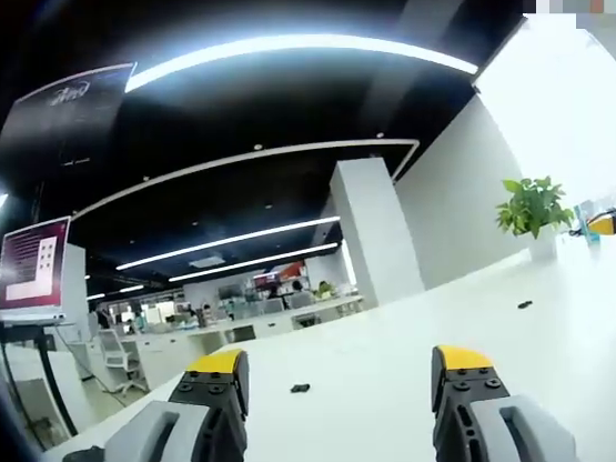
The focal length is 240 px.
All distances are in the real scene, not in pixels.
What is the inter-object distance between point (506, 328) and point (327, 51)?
2.02 meters

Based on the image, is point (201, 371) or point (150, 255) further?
point (150, 255)

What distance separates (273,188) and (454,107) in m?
2.65

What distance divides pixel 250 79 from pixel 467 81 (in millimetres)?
2175

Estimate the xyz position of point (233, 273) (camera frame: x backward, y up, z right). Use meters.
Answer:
(-4.864, -0.905, -1.625)

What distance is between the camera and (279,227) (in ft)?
15.02

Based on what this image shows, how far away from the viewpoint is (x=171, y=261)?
4.51 m

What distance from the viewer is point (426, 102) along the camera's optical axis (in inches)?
81.48

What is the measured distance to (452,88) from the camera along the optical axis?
1822 millimetres

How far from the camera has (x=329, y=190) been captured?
142.67 inches

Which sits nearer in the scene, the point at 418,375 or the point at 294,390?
the point at 418,375

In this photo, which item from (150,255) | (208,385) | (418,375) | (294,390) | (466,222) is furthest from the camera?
(150,255)

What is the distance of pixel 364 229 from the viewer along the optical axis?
2.73m

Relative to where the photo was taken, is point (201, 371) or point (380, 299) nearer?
point (201, 371)

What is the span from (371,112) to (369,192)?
1015mm

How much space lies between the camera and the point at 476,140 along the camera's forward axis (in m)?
1.91

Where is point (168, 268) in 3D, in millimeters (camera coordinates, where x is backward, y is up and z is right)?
(-4764, -814, -3306)

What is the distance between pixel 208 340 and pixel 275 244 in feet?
8.82

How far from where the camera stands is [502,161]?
5.397ft

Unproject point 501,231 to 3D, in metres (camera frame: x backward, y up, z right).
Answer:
(-1.812, 0.022, 1.968)

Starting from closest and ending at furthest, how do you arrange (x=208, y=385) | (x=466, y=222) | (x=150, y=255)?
(x=208, y=385) → (x=466, y=222) → (x=150, y=255)

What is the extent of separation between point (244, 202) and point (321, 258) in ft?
6.65

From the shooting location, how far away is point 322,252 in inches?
186.77
